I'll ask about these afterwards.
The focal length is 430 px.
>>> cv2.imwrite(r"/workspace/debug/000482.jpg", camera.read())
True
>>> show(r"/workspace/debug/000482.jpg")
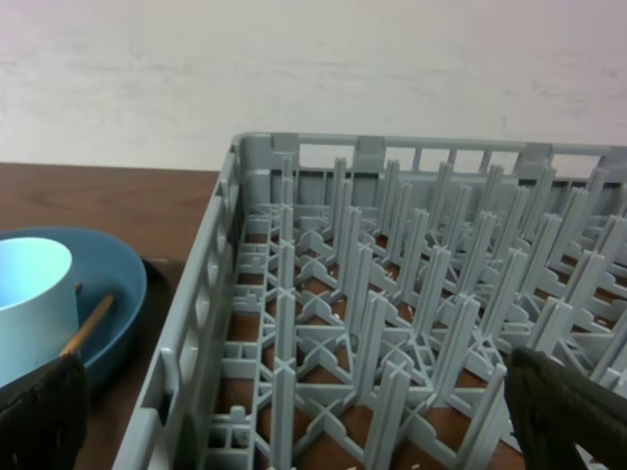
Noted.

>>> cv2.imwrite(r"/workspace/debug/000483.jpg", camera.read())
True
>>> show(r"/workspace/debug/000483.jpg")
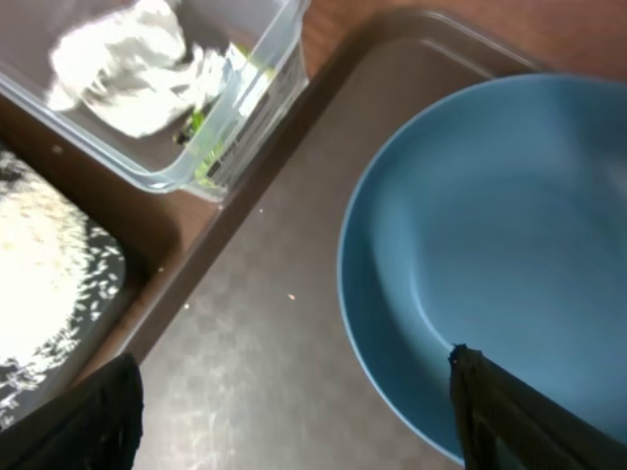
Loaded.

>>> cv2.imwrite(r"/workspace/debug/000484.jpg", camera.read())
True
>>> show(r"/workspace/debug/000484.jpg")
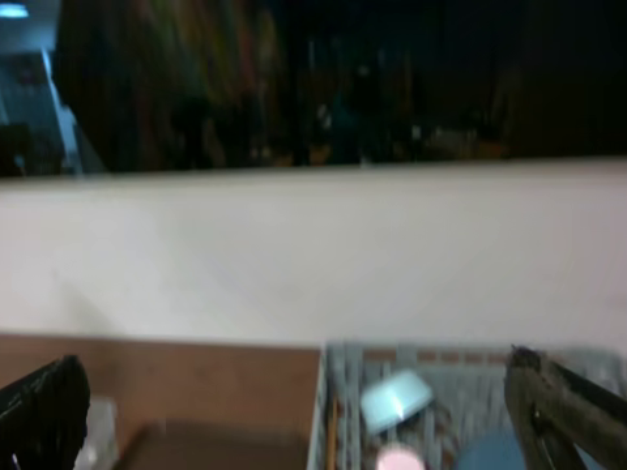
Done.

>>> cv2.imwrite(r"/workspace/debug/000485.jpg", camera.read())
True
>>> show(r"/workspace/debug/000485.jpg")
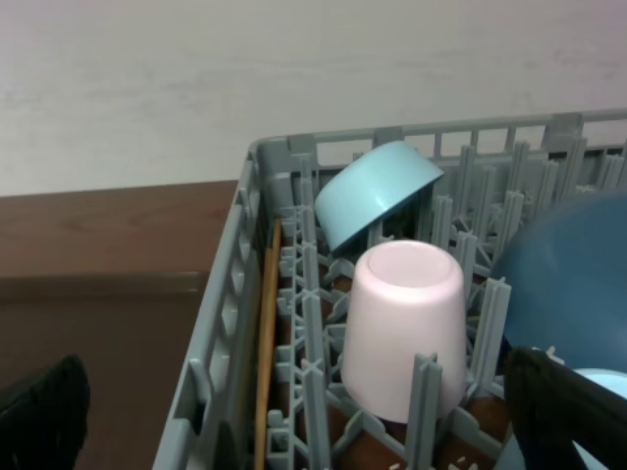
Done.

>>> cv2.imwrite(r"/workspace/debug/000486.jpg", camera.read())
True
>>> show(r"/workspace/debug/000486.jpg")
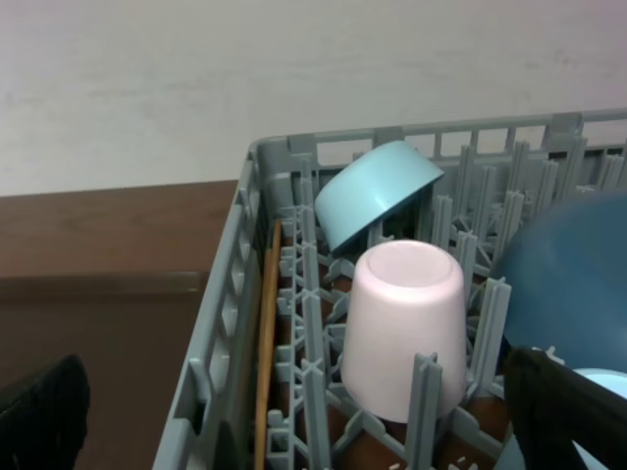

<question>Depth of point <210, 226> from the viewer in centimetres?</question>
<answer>51.1</answer>
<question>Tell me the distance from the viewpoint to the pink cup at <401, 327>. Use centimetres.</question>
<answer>21.8</answer>
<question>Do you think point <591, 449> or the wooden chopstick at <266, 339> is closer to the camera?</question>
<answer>point <591, 449></answer>
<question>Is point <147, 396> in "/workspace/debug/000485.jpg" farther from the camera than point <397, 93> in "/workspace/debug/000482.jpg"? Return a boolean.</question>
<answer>False</answer>
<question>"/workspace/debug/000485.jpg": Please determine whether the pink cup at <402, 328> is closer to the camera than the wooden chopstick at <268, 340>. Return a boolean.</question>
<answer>True</answer>
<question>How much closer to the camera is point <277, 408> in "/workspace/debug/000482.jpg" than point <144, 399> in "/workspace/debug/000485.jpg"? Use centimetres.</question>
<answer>9.2</answer>
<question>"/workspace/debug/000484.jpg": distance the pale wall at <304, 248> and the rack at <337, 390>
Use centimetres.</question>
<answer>27.7</answer>
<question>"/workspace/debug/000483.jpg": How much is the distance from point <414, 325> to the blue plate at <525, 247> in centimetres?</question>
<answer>8.1</answer>
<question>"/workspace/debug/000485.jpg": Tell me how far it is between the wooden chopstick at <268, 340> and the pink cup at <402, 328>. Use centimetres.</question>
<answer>11.8</answer>
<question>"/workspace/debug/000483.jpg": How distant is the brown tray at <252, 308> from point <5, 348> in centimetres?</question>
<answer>18.4</answer>
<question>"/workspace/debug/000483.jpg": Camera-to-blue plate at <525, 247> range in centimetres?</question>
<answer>26.0</answer>
